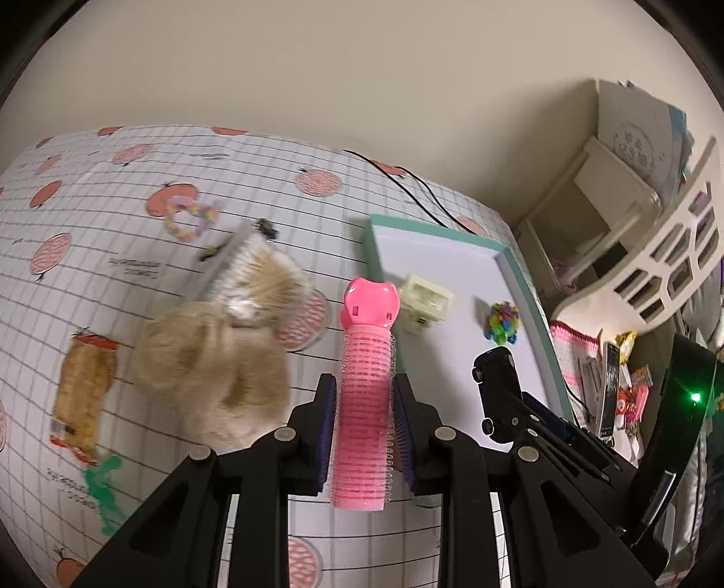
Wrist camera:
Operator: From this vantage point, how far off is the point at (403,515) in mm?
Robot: The point at (403,515) lies at roughly 175 mm from the camera.
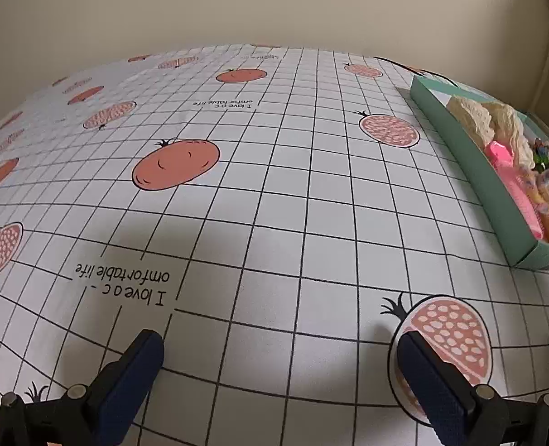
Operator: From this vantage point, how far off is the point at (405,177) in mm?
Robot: The point at (405,177) lies at roughly 194 mm from the camera.
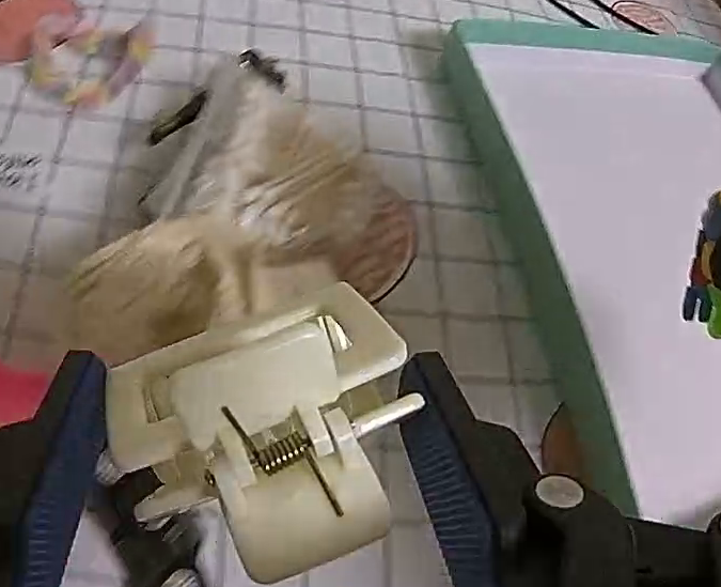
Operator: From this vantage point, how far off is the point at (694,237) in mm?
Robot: The point at (694,237) lies at roughly 336 mm from the camera.
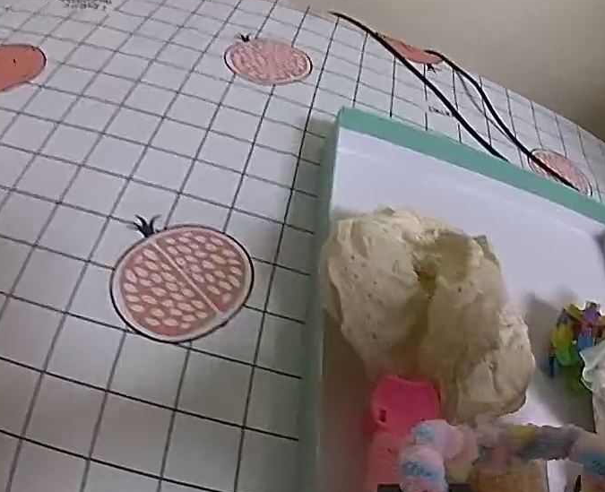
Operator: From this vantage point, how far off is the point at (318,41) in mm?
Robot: The point at (318,41) lies at roughly 445 mm from the camera.
